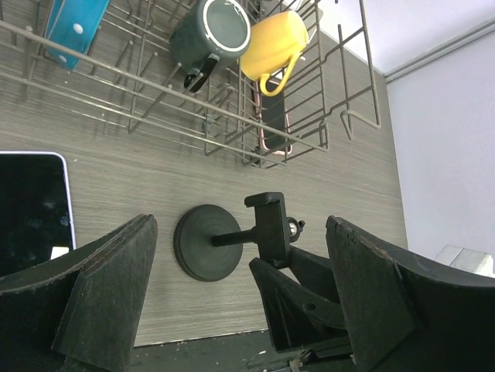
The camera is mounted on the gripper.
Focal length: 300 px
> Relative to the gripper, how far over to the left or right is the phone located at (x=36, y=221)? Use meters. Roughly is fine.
0.22 m to the left
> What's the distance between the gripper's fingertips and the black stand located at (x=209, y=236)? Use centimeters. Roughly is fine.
30 cm
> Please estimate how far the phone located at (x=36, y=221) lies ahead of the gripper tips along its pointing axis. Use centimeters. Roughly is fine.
10 cm
